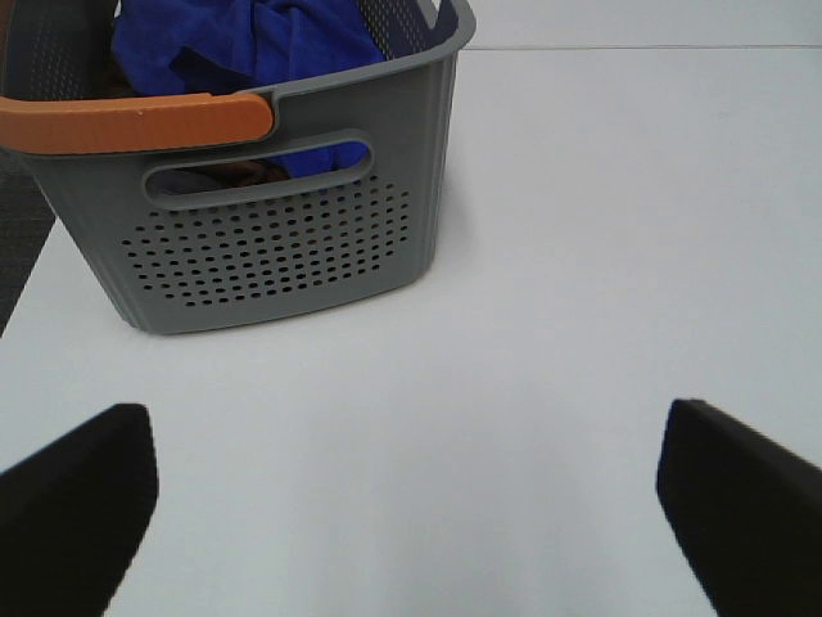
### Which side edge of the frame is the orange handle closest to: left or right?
Left.

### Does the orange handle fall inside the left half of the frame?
Yes.

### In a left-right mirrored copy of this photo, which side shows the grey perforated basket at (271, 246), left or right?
Right.

